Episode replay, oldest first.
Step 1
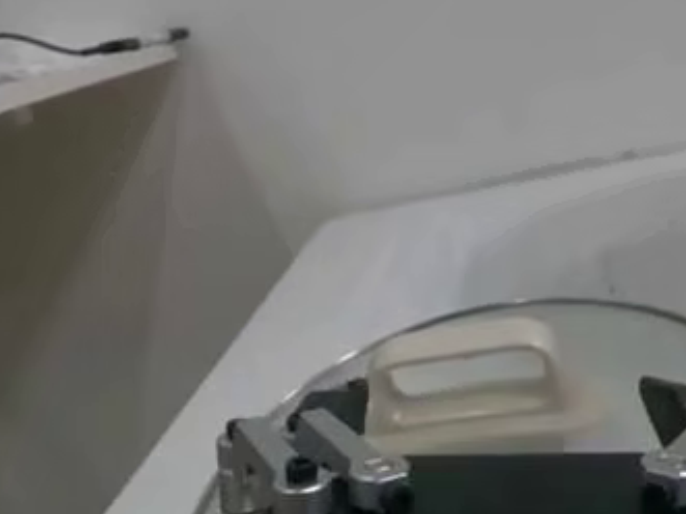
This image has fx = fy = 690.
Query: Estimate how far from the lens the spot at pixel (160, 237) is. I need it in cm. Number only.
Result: 83.4
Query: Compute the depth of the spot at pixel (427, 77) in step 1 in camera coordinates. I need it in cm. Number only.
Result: 67.4
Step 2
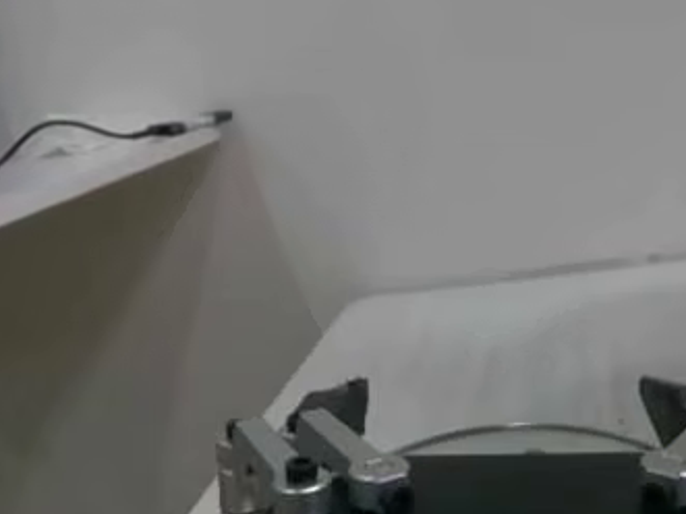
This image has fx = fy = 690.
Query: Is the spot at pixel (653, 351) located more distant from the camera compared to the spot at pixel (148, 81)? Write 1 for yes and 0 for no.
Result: 0
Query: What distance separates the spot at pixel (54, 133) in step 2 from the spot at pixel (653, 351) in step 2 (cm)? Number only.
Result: 65.7
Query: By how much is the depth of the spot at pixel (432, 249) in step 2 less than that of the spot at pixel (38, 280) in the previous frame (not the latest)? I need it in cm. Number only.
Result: 18.0
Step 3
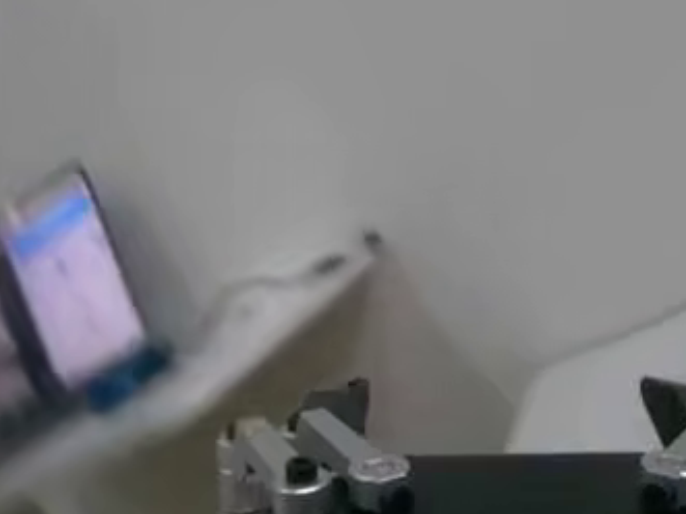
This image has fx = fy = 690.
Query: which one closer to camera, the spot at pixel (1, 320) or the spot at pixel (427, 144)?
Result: spot at pixel (427, 144)
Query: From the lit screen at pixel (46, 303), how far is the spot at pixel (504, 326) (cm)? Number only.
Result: 60.9
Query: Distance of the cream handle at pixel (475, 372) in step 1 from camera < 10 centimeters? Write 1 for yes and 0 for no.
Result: 0
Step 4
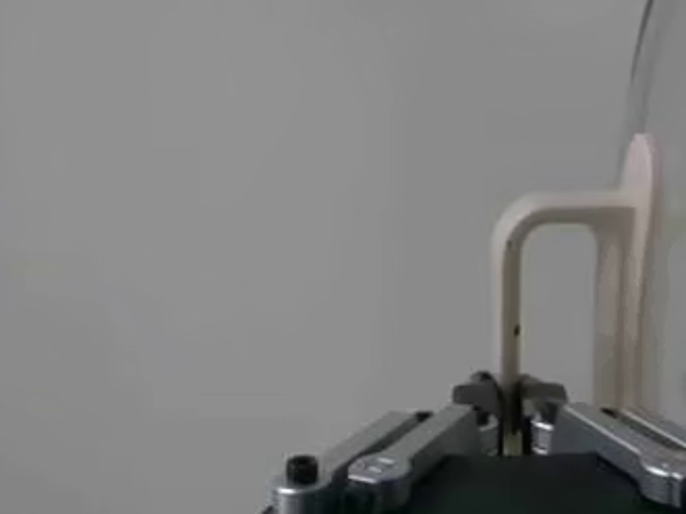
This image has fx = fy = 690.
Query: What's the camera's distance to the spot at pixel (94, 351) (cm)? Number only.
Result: 66.6
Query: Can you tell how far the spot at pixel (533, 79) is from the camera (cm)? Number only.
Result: 51.7
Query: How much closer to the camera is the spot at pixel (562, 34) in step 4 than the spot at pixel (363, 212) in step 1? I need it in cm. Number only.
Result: 23.5
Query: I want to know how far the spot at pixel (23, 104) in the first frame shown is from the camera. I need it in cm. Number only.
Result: 52.9
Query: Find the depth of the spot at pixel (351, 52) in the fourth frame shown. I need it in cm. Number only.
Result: 54.8
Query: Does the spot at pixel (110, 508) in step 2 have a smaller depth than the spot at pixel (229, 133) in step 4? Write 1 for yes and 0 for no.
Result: 0
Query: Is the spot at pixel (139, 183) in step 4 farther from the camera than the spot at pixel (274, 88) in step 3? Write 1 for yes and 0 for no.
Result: 0
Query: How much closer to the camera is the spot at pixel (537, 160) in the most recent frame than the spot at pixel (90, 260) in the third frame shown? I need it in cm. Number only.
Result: 39.5
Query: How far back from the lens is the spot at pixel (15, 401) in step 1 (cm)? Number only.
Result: 99.9
